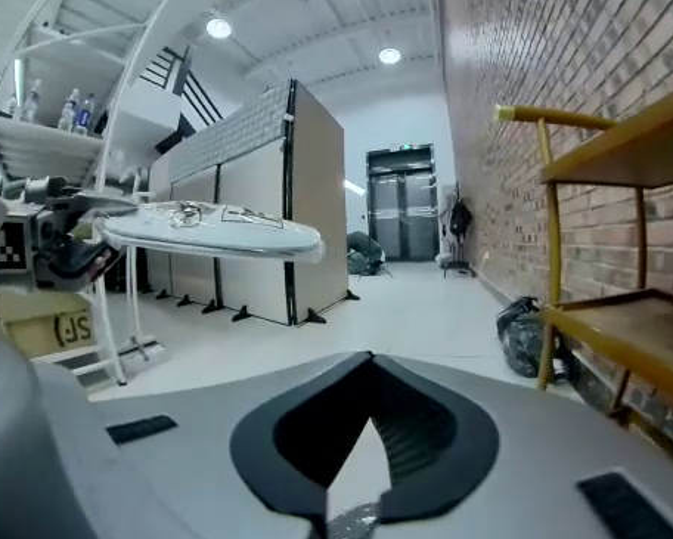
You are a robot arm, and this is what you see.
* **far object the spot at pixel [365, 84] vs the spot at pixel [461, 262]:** spot at pixel [365, 84]
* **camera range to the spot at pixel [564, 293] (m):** 0.62
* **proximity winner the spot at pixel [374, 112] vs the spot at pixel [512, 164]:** spot at pixel [512, 164]
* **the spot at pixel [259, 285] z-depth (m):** 1.61
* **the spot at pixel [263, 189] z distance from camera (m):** 1.50
